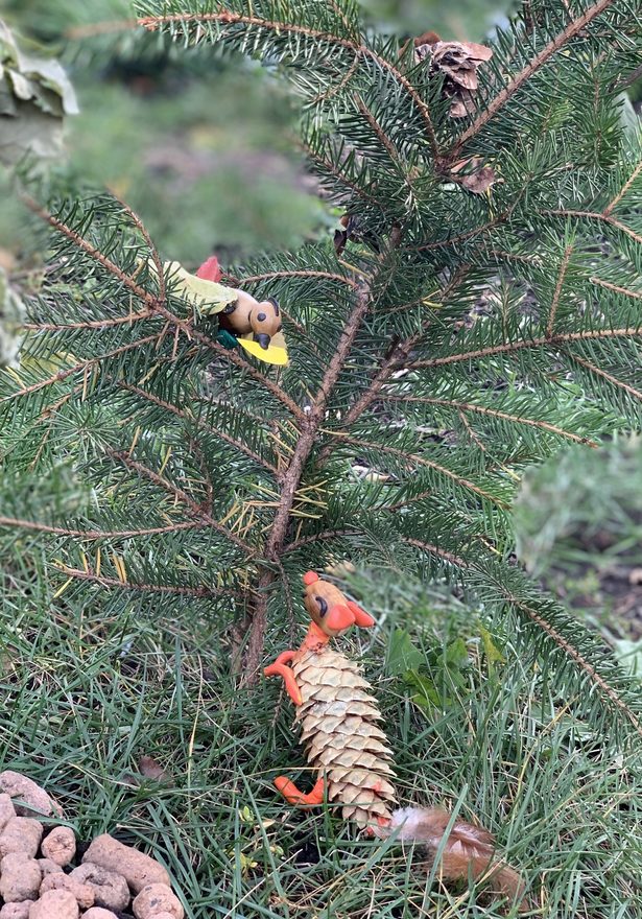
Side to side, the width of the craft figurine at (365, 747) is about 0.069 m.
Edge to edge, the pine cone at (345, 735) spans 0.047 m.
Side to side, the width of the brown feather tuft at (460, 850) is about 0.036 m.
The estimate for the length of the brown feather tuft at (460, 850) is 0.096 m.
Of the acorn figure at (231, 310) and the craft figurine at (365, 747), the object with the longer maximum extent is the craft figurine.
